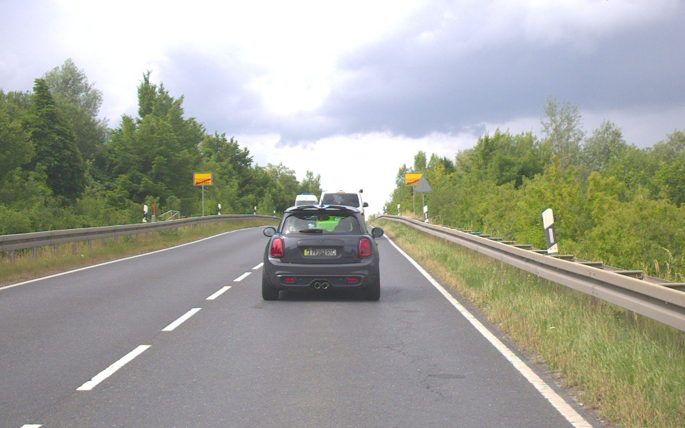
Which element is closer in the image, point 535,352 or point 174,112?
point 535,352

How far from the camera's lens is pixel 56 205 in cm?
4053

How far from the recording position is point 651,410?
8342 millimetres

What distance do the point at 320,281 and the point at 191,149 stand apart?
2249 inches

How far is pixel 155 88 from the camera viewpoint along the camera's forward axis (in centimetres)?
7953

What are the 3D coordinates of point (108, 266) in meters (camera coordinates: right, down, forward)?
(-5.12, 1.13, 28.43)

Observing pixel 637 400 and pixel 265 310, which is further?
pixel 265 310

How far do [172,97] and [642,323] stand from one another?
63.8 m

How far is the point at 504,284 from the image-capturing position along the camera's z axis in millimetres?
19576

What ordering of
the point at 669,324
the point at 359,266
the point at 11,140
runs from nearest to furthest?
the point at 669,324, the point at 359,266, the point at 11,140

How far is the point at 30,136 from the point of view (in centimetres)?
3782

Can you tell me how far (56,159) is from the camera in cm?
4649

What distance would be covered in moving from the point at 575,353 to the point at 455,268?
14.0 m

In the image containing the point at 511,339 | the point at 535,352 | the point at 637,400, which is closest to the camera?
the point at 637,400

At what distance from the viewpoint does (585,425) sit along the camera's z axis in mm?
8741

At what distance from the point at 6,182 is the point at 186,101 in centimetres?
3406

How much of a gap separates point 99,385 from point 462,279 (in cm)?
1302

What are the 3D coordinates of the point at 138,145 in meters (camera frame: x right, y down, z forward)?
(-11.69, -3.89, 74.28)

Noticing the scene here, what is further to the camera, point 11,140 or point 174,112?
point 174,112

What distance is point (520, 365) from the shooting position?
38.5 feet

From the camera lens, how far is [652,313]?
10.9 metres

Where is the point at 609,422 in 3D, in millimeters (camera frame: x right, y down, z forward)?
(1796, 1396, 8718)

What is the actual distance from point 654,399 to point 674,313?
1652 mm
